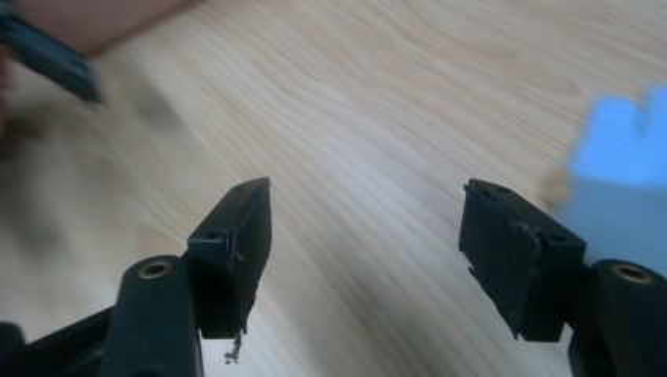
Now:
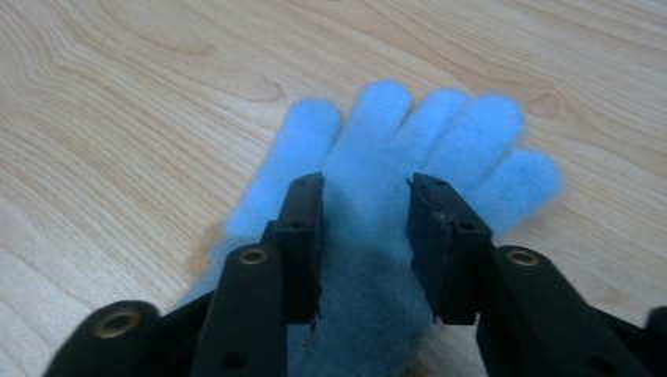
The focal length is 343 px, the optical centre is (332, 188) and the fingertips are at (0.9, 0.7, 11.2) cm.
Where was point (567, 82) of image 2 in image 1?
out of view
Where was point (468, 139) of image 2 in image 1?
out of view
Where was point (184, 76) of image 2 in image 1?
[498, 71]
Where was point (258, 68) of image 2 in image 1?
[554, 70]
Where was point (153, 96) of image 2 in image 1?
[478, 83]
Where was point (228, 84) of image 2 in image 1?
[533, 79]
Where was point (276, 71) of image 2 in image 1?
[570, 73]
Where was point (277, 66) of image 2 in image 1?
[570, 70]
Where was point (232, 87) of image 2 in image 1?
[536, 81]
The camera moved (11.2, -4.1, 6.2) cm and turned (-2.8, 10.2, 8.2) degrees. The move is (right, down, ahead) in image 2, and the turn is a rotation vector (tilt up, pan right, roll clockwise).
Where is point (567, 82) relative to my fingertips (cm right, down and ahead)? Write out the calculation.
In image 1: out of view, so can't triangulate
Depth by eye ≈ 14.2 cm
Right of the camera = (x − centre x) × depth ÷ focal length = (567 − 332) × 14.2 ÷ 343 = 9.7 cm
Down from the camera = (y − centre y) × depth ÷ focal length = (82 − 188) × 14.2 ÷ 343 = -4.4 cm
From the fingertips = (right, down, depth) − fingertips = (9.7, -4.4, 14.2) − (0.9, 0.7, 11.2) = (8.8, -5.1, 3.0) cm
Between the fingers? no
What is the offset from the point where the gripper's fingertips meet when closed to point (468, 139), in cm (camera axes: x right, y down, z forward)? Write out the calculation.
In image 1: out of view, so can't triangulate
Depth by eye ≈ 10.7 cm
Right of the camera = (x − centre x) × depth ÷ focal length = (468 − 332) × 10.7 ÷ 343 = 4.2 cm
Down from the camera = (y − centre y) × depth ÷ focal length = (139 − 188) × 10.7 ÷ 343 = -1.5 cm
From the fingertips = (right, down, depth) − fingertips = (4.2, -1.5, 10.7) − (0.9, 0.7, 11.2) = (3.3, -2.2, -0.5) cm
Between the fingers? no
